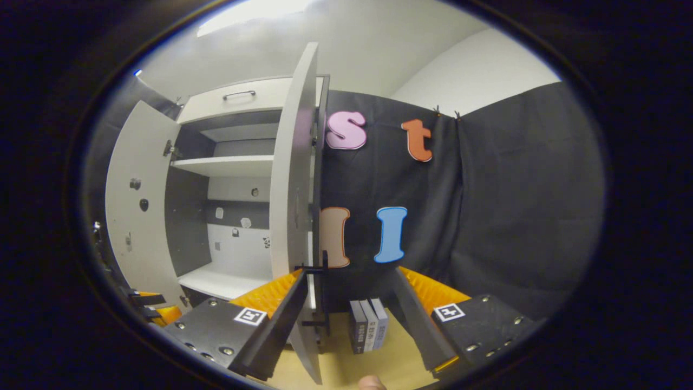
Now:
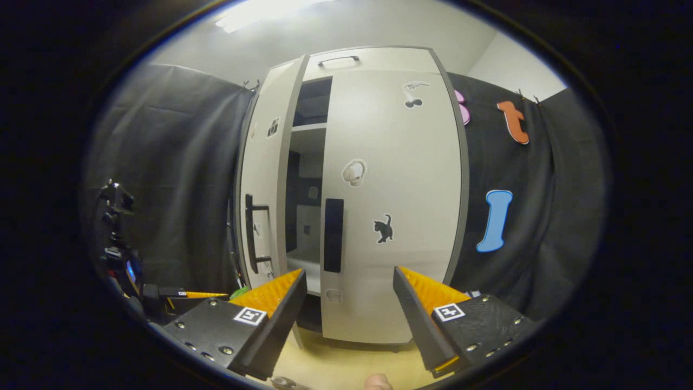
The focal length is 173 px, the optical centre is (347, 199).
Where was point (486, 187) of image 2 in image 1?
[376, 205]
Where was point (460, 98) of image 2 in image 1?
[361, 121]
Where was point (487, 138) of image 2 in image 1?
[381, 159]
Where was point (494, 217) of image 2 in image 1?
[388, 231]
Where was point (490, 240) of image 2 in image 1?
[388, 252]
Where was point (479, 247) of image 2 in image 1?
[377, 258]
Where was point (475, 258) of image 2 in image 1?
[374, 269]
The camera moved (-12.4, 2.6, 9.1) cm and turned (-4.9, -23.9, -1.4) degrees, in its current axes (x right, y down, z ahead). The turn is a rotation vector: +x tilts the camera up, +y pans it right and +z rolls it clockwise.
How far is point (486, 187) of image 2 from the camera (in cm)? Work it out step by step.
Match in image 1: (376, 205)
Lens distortion: too large to triangulate
Estimated depth: about 49.1 cm
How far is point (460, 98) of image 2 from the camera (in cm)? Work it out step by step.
Match in image 1: (361, 121)
Lens distortion: too large to triangulate
Estimated depth: about 50.6 cm
